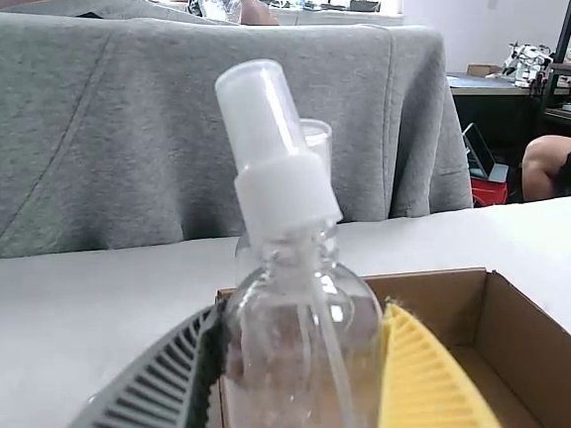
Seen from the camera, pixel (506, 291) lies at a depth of 233 mm.
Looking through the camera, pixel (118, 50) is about 310 mm away.
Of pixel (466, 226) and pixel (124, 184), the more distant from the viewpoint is pixel (466, 226).
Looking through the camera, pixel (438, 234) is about 417 mm away.
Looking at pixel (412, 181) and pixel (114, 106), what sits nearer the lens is pixel (114, 106).
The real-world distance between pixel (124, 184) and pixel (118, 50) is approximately 99 mm.
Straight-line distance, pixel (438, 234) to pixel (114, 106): 298 mm.
